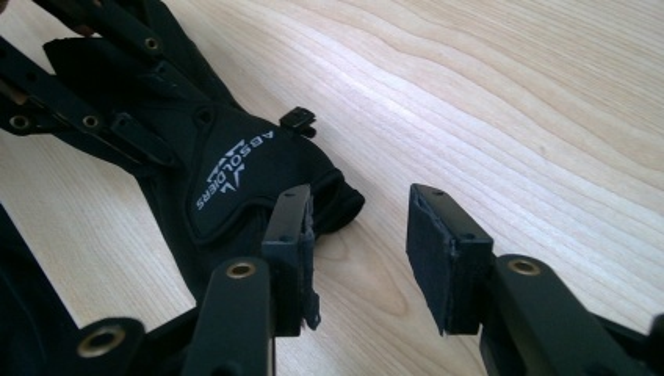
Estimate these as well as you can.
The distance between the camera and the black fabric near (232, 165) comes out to 14.9 cm.
